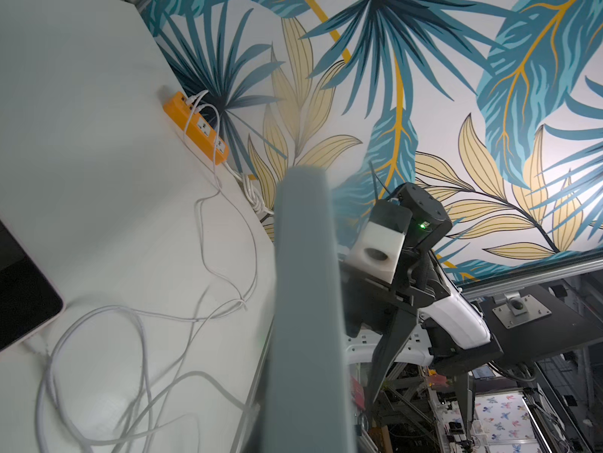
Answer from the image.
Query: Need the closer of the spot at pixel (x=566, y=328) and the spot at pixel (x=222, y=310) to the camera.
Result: The spot at pixel (x=222, y=310)
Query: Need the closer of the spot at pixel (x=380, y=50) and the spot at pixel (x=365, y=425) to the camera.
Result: The spot at pixel (x=365, y=425)
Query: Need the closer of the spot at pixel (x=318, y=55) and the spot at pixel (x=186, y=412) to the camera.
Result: The spot at pixel (x=186, y=412)
